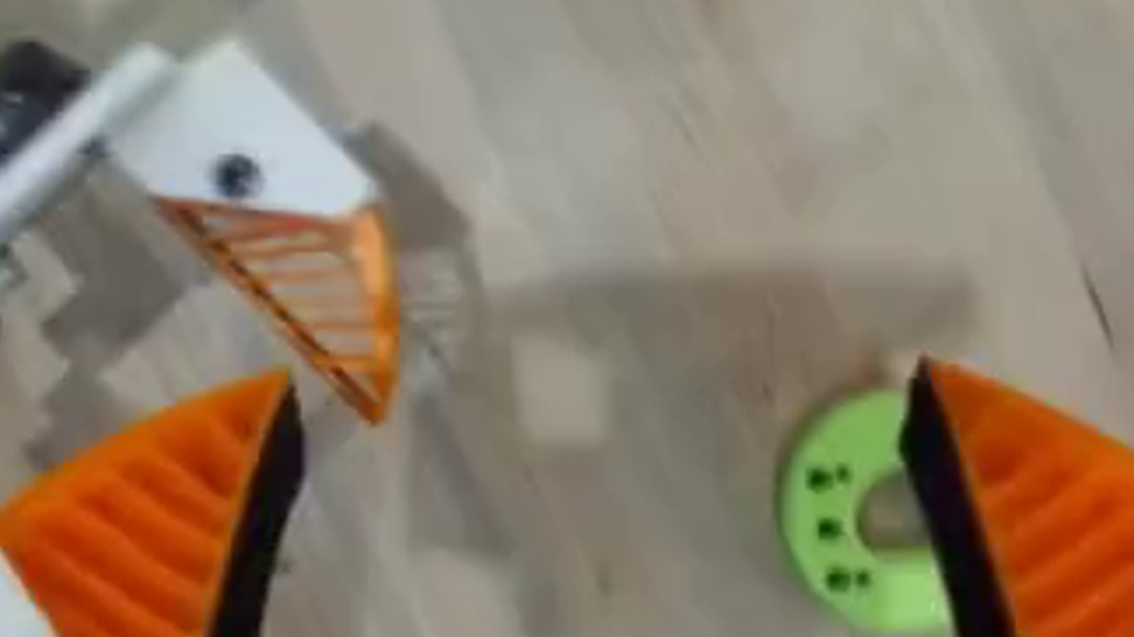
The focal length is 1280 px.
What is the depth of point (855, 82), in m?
0.473
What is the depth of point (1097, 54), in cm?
47.2
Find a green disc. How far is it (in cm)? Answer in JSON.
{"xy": [873, 586], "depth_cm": 46.7}
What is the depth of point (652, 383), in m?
0.482
